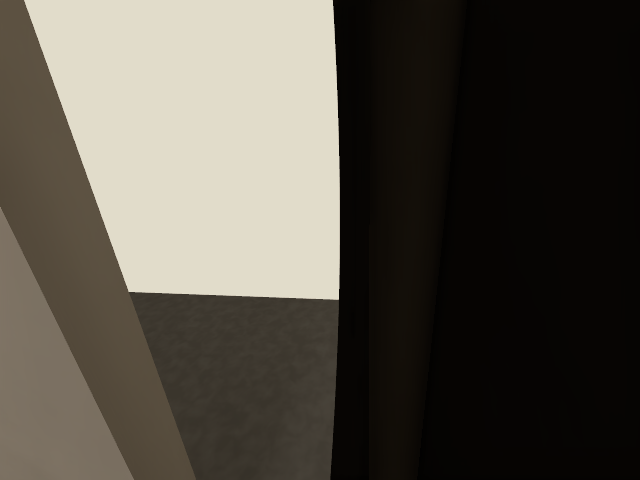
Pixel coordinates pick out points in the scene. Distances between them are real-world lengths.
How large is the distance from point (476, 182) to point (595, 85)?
126 millimetres

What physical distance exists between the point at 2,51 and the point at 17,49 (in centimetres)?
1.2

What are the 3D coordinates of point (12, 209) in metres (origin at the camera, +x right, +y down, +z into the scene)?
(-0.236, -0.023, 0.237)

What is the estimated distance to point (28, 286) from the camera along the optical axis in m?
0.259

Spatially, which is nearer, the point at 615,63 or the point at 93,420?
the point at 615,63

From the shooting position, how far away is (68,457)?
363 mm

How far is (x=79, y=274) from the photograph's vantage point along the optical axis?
292 millimetres

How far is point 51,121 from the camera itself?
10.46 inches

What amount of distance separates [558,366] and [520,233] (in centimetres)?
6.6

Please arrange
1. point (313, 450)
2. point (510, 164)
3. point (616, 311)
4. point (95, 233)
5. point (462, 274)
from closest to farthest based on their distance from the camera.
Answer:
1. point (616, 311)
2. point (510, 164)
3. point (462, 274)
4. point (95, 233)
5. point (313, 450)

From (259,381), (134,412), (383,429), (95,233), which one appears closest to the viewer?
(95,233)

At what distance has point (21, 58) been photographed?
243 millimetres

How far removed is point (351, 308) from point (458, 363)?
29.2 cm

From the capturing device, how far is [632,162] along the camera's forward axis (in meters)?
0.094

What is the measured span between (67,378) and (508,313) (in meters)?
0.388

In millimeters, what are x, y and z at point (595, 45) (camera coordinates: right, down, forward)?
(98, -69, 109)

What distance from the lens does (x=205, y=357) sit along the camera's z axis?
1.176 meters

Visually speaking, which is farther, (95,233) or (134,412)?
(134,412)

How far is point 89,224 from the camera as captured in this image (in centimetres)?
30.2

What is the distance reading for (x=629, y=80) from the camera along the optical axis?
0.311 feet

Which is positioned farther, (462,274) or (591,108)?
(462,274)

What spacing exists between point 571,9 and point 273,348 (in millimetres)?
1224

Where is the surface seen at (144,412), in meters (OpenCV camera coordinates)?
(-0.214, 0.211, 0.377)
